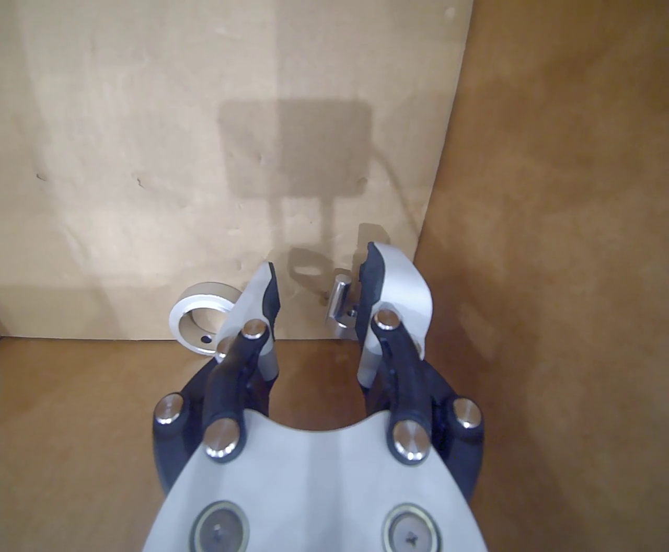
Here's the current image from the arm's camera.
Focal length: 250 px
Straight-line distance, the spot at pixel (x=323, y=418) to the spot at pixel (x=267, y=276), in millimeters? 82 millimeters.
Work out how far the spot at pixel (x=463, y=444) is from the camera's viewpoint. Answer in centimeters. 6.0 centimeters.
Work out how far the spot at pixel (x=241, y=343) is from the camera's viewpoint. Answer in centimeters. 8.2 centimeters.
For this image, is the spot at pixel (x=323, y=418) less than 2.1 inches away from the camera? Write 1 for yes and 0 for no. 0
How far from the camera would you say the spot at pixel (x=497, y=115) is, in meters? 0.086 meters.
